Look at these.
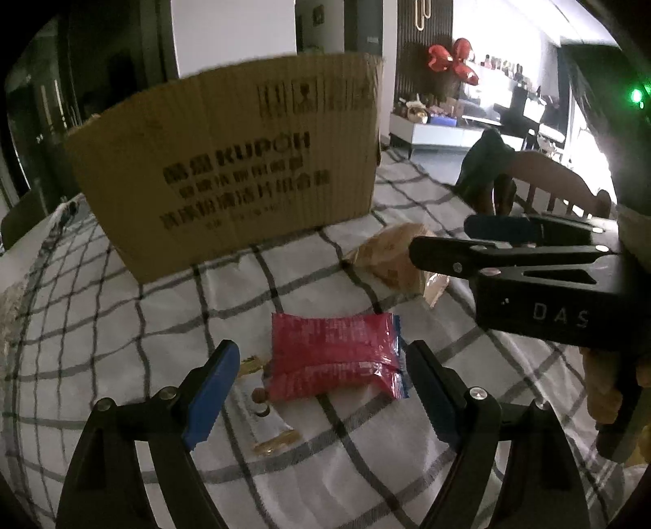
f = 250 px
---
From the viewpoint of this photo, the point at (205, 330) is 15.7 cm away.
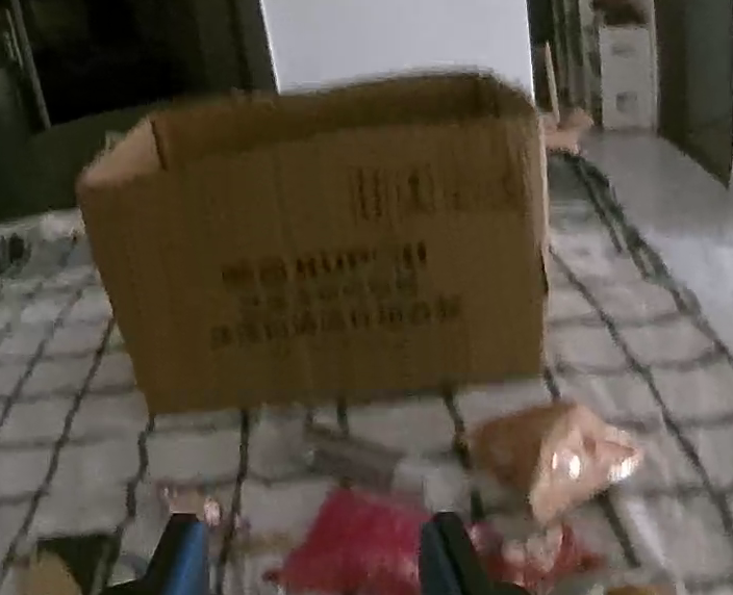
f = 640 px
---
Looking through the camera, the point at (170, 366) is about 34.4 cm away.
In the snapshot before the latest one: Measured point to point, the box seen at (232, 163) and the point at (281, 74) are 6.7 cm apart.
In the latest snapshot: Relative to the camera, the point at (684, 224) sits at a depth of 222.5 cm.
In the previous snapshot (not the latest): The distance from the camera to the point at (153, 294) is 17.8 cm.
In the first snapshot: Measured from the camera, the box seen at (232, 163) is 14.6 cm away.
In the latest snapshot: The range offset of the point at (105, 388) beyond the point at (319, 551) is 15.6 cm.
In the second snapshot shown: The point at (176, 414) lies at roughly 36.4 cm from the camera.
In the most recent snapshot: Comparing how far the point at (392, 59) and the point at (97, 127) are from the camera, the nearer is the point at (97, 127).
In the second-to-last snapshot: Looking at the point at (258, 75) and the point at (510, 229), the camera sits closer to the point at (258, 75).
